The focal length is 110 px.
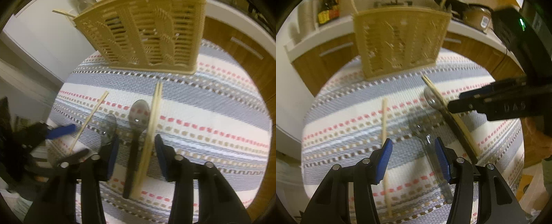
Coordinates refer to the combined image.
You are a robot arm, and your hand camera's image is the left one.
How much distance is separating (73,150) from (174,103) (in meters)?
0.224

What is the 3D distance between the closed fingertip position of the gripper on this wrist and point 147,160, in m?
0.042

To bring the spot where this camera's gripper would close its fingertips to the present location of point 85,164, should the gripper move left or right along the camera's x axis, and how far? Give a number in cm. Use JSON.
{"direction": "left", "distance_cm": 4.1}

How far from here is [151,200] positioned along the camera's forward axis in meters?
0.127

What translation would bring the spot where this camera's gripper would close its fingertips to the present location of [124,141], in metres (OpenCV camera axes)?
(-0.022, 0.011, 0.039)

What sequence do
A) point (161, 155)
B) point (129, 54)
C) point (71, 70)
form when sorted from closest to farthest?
point (161, 155) < point (129, 54) < point (71, 70)

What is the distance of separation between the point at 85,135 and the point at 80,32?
518mm

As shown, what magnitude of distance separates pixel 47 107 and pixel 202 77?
91.1 centimetres

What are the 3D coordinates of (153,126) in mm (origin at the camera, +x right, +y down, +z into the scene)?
(25, 22, 160)

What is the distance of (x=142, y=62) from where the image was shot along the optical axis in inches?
6.81

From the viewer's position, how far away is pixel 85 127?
0.650 feet

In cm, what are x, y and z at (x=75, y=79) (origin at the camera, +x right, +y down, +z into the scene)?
(-17.5, -9.2, 25.6)

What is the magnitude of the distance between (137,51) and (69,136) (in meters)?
0.229

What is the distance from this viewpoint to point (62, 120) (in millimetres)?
229

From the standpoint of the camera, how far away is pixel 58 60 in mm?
340

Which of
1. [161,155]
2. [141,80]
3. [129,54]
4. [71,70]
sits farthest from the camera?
[71,70]

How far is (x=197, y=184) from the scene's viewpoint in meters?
0.116

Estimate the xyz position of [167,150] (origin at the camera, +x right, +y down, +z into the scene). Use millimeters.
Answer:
(28, 35, 90)

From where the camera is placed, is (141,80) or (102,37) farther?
(141,80)

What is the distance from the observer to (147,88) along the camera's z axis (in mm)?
183

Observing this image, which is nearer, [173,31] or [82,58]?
[173,31]

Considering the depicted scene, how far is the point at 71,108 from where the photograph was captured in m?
0.228

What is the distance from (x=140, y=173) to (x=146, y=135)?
6.1cm

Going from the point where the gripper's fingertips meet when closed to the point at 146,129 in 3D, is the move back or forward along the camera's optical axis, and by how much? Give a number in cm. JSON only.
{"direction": "forward", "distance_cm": 3.3}

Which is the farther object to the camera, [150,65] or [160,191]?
[150,65]

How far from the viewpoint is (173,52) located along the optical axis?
13.2cm

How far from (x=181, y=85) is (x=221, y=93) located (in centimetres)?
7.7
